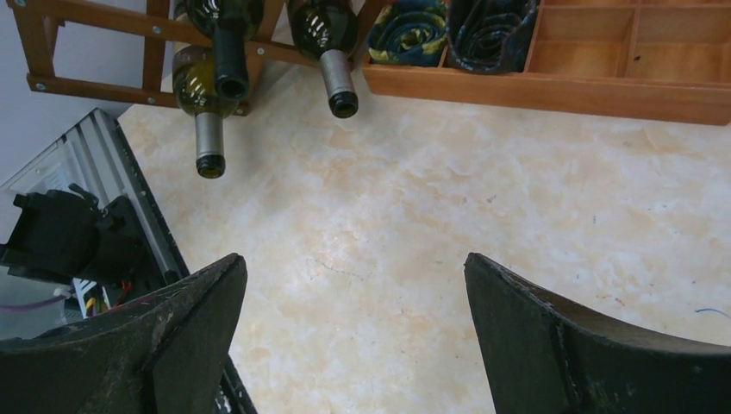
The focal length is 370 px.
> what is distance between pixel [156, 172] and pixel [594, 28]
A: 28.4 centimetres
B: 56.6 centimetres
B
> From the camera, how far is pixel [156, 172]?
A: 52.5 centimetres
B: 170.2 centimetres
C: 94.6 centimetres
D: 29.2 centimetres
A
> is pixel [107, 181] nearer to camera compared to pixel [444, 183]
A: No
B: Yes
A
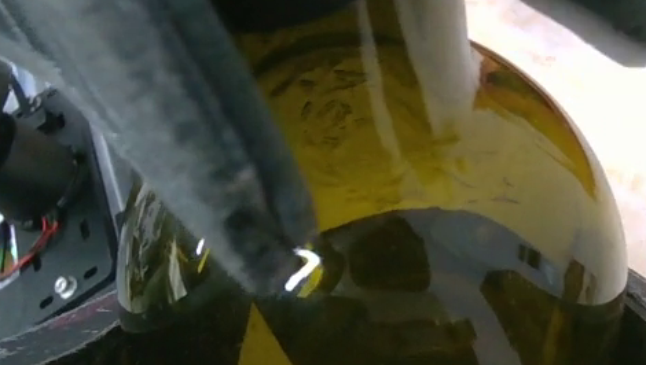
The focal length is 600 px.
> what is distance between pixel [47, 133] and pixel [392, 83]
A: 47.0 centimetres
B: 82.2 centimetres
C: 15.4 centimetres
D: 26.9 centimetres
A
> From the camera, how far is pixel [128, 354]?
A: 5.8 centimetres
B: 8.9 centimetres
B
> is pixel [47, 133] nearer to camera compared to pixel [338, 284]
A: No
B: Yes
A
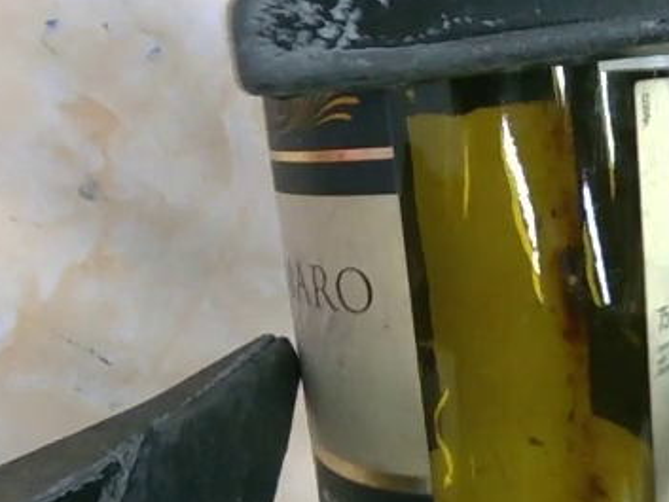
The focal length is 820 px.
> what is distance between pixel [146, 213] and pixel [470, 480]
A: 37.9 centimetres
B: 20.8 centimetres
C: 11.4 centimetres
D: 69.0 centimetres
B
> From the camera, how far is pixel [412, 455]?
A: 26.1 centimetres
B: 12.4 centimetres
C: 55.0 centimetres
B
